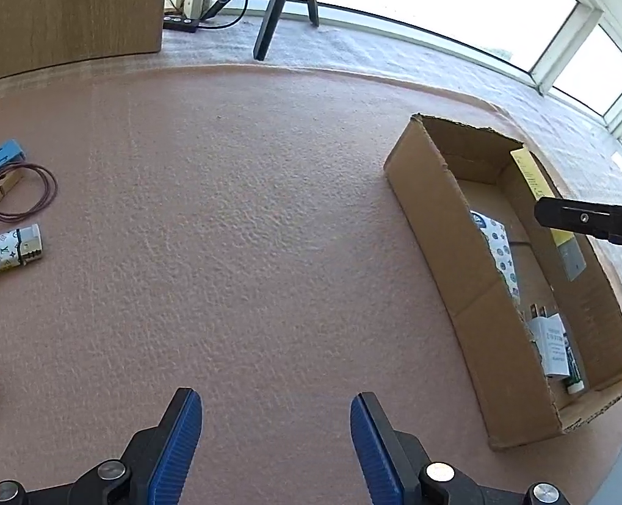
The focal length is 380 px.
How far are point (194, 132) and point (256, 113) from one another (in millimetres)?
65

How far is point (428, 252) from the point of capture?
0.279 metres

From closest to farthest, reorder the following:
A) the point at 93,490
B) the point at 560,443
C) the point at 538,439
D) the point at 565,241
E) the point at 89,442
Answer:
the point at 93,490 → the point at 89,442 → the point at 538,439 → the point at 565,241 → the point at 560,443

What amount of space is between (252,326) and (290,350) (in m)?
0.026

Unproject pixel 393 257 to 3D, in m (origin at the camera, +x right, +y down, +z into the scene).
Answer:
(0.061, 0.003, 0.276)

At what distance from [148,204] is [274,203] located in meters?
0.089

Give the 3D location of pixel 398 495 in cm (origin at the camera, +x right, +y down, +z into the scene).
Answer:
(2.0, 5.1, 6.6)

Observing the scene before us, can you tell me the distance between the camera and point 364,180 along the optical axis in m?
0.316

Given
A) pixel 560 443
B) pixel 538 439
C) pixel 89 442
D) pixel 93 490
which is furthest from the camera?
pixel 560 443

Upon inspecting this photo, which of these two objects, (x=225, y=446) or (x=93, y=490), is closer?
(x=93, y=490)

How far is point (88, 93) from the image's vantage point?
28.7 cm

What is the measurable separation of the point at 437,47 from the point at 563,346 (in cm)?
63.6

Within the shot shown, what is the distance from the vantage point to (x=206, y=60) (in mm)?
369

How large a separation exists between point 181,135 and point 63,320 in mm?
175

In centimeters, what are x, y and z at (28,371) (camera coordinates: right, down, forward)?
(-15.0, 5.9, 15.2)

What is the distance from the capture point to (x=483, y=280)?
0.735 feet

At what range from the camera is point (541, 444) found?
226 mm

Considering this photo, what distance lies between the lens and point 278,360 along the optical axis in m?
0.204

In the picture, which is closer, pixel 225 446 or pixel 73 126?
pixel 225 446

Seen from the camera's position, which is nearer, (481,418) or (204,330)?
(204,330)

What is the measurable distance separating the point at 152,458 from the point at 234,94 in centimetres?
33.4

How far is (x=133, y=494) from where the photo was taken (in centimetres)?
6.1

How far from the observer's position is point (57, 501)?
55 mm
